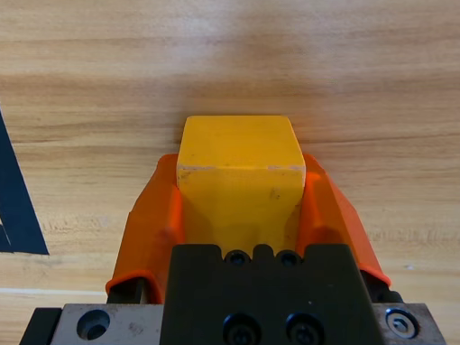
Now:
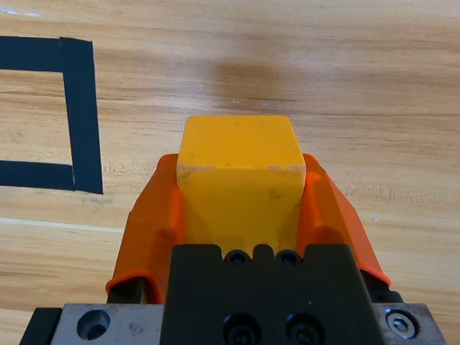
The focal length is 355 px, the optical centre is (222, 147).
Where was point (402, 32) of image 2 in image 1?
[448, 12]
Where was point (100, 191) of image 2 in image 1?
[45, 253]
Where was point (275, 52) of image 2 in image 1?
[251, 60]
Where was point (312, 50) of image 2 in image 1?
[307, 52]
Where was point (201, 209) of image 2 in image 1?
moved
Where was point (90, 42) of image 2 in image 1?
out of view
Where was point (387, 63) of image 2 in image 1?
[424, 63]
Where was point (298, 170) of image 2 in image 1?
moved
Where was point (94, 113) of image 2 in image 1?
[13, 161]
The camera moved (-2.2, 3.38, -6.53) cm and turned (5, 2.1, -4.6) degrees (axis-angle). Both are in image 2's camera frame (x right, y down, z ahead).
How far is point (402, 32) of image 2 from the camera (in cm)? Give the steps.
In image 1: (448, 12)
Lens distortion: small
Corrected for the turn = (448, 12) rotated by (-5, -2.1, 4.6) degrees = (433, 66)
Shift in y = 66 - 32 = 34 px
Pixels from centre = 66 - 147 = -81 px
Depth = (focal length * move down - pixels from centre * move ahead) / shift = (355 * 3.38 - (-81) * (-6.53)) / 34 = (1199.9 - 528.93) / 34 = 670.97 / 34 = 19.7 cm
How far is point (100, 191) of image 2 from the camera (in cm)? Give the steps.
In image 1: (45, 253)
Lens distortion: small
Corrected for the turn = (45, 253) rotated by (-5, -2.1, 4.6) degrees = (13, 274)
Shift in x = 13 - 100 = -87 px
Pixels from centre = 13 - 222 = -209 px
Depth = (focal length * move right - pixels from centre * move ahead) / shift = (355 * (-2.2) - (-209) * (-6.53)) / (-87) = (-781 - 1364.77) / (-87) = -2145.77 / (-87) = 24.7 cm
